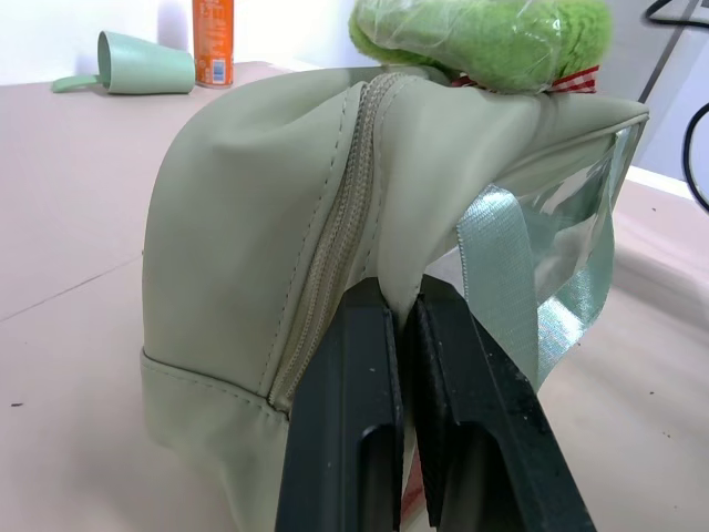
Q1. Judging from the image, how far is pixel 360,92 from pixel 84,309?
[A] 3.8 in
[B] 8.3 in
[C] 1.7 in
A1. B

Q2. whats closer to the camera pixel 360,92 or pixel 515,331
[A] pixel 515,331
[B] pixel 360,92
A2. B

Q3. Pixel 84,309 is how far from the camera?
[A] 9.3 in
[B] 4.1 in
[C] 6.2 in
[D] 2.8 in
A3. A

Q4. Camera distance of pixel 598,36?
[A] 3.1 in
[B] 2.2 in
[C] 4.4 in
[D] 1.5 in
A4. C

Q5. Please identify which of pixel 371,39 and pixel 104,462 is nearest the camera.
[A] pixel 104,462
[B] pixel 371,39
A5. B

Q6. how far between pixel 104,462 and pixel 531,280
[A] 6.9 in
[B] 13.4 in
A6. A

Q7. How far does the camera sit from pixel 531,280?
[A] 5.0 in
[B] 8.3 in
A7. A

